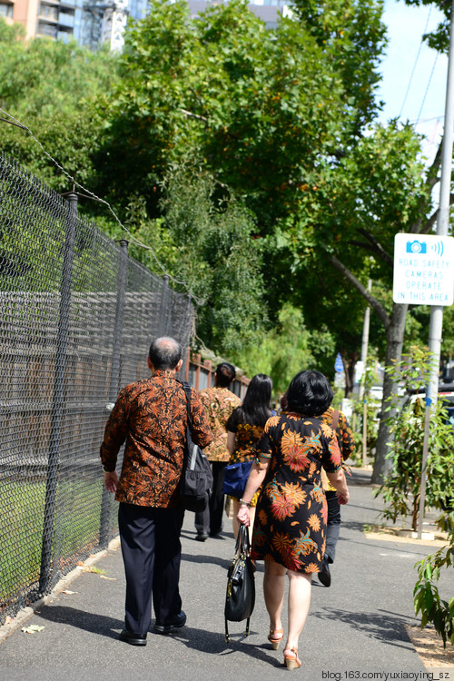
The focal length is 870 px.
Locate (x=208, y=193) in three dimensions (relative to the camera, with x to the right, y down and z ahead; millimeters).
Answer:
(-366, -2886, 17094)

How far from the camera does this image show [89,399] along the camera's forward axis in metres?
6.66

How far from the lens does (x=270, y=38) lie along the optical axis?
19500 mm

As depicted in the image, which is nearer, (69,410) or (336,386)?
(69,410)

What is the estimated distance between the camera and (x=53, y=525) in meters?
5.65

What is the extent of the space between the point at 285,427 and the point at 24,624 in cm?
188

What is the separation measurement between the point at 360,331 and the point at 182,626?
1663 inches

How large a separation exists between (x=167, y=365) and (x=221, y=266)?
37.6 ft

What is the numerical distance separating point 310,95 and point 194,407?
12611mm

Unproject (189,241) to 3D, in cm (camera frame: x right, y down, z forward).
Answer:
(-72, -189, 1652)

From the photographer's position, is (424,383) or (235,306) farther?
(235,306)

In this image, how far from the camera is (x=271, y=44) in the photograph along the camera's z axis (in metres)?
17.6

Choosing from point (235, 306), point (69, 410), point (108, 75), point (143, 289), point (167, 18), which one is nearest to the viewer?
point (69, 410)

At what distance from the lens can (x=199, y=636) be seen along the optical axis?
5148mm

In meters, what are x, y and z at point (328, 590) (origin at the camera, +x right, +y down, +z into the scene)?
(0.80, 1.98, 6.87)

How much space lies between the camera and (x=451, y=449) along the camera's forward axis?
10.4 meters

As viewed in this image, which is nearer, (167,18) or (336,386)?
(167,18)

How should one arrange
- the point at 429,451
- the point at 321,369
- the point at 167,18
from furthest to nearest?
the point at 321,369 > the point at 167,18 > the point at 429,451

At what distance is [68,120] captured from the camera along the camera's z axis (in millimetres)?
23453

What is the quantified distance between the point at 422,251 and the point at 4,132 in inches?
696

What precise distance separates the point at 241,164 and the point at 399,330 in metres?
4.85

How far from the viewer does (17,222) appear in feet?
14.8

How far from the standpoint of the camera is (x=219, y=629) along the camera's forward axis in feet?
17.6
